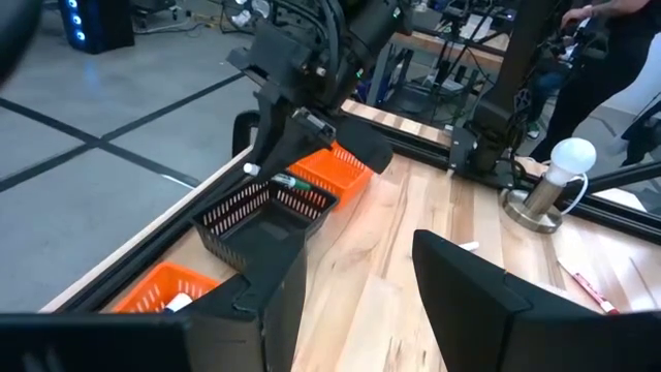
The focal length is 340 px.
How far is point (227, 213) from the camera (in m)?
0.41
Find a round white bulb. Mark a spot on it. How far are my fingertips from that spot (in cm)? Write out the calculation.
Where the fingertips would meet: pixel (363, 247), depth ≈ 11.0 cm
Round white bulb: pixel (574, 153), depth ≈ 49.8 cm
Ahead = object depth − fingertip depth = 49.8 − 11.0 = 38.8 cm
Right of the fingertips ≈ 35.4 cm
Down from the fingertips ≈ -7.3 cm
Total distance = √(ahead² + right² + down²) = √(38.8² + 35.4² + (-7.3)²) = 53.0 cm
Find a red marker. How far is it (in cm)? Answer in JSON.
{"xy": [604, 304], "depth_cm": 44.5}
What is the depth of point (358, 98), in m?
2.39
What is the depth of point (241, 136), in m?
0.62
